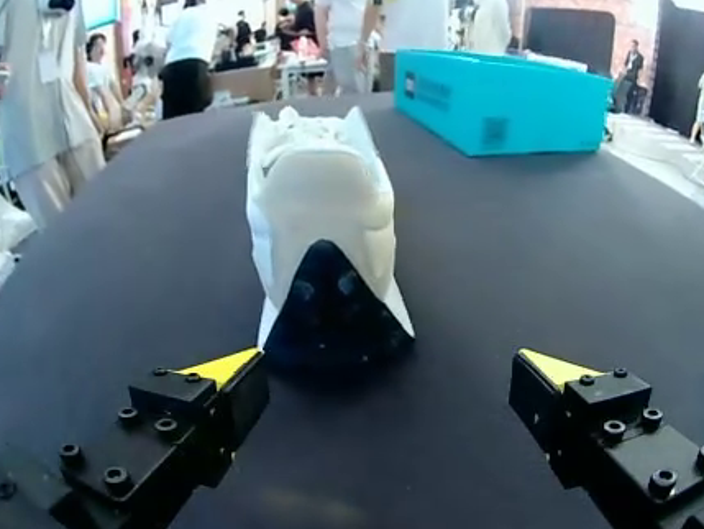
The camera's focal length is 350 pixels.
Q1. The spot at (438, 421) — depth?
A) 11.1 inches
B) 19.3 inches
C) 6.4 inches
A1. C

Q2. I'd like to know the distance between the spot at (624, 332) and the spot at (438, 421).
A) 3.3 inches
B) 6.0 inches
A2. B

Q3. Could you work out the distance between the spot at (555, 335) and the spot at (302, 258)?
A) 6.7 inches
B) 3.7 inches
C) 2.1 inches
D) 11.9 inches
A3. A

Q4. what depth is the spot at (580, 51) at
A) 115.0 inches
B) 250.0 inches
C) 169.6 inches
D) 78.0 inches
A4. C

Q5. What's the distance to the spot at (555, 335) from the camera position?
A) 7.8 inches
B) 23.2 inches
C) 4.5 inches
D) 13.4 inches
A5. A

Q6. Which is the closer of the two, the spot at (658, 247) or the spot at (112, 114)?
A) the spot at (112, 114)
B) the spot at (658, 247)
A6. B

